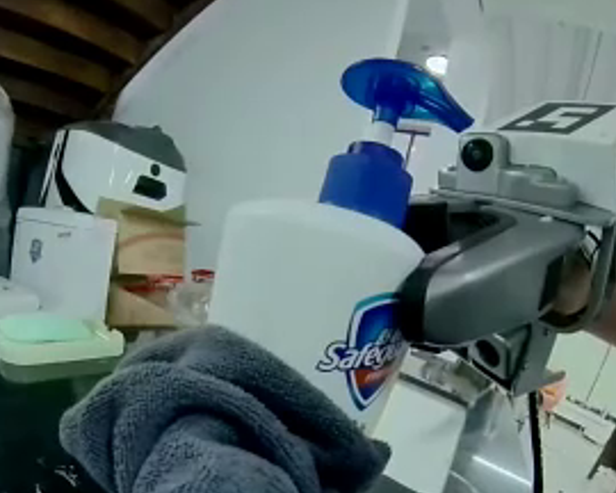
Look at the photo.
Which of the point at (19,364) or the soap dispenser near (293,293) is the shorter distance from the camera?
The soap dispenser near (293,293).
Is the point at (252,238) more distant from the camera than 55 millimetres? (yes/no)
Yes.
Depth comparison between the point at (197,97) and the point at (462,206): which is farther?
The point at (197,97).
